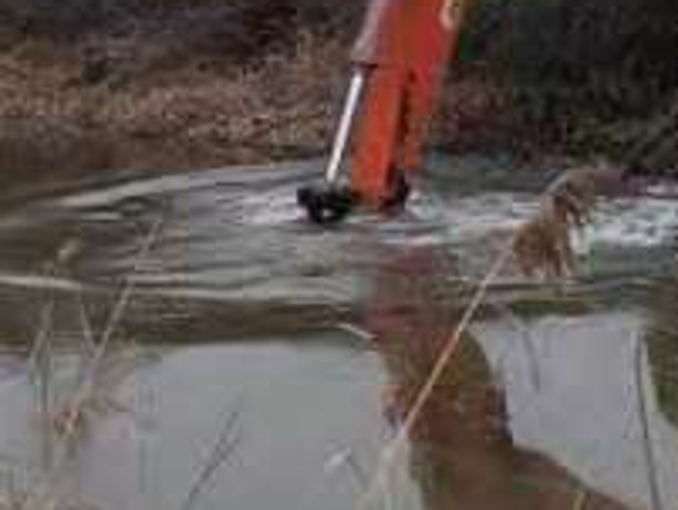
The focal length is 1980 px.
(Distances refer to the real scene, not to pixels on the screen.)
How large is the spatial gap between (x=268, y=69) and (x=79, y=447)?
38.3 feet

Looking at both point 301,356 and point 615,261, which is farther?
point 615,261

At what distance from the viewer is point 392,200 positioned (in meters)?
11.0

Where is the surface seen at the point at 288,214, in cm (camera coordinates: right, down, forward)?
(-30, -24, 1157)

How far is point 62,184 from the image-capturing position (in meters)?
14.3

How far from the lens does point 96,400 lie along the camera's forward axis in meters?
5.13

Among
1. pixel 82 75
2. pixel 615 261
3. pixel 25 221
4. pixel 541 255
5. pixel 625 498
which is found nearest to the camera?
pixel 541 255

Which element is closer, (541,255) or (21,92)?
(541,255)

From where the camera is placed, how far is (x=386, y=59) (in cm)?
1063

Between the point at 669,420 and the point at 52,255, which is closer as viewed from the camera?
the point at 669,420

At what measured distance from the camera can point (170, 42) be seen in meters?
18.8

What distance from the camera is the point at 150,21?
1954 centimetres

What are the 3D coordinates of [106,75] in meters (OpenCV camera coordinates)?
(-2.28, -1.75, 19.21)

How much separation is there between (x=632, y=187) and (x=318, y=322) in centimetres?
436

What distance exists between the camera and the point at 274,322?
8.78 meters

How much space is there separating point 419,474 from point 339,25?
11.1 metres

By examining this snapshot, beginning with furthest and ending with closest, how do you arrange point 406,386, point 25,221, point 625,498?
point 25,221, point 406,386, point 625,498

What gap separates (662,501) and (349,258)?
4.06 meters

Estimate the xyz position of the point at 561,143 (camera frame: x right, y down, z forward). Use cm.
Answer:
(155, -78, 1401)

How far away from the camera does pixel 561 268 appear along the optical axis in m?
4.99

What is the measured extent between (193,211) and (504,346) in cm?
422

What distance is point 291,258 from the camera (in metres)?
10.1

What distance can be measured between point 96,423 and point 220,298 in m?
3.25
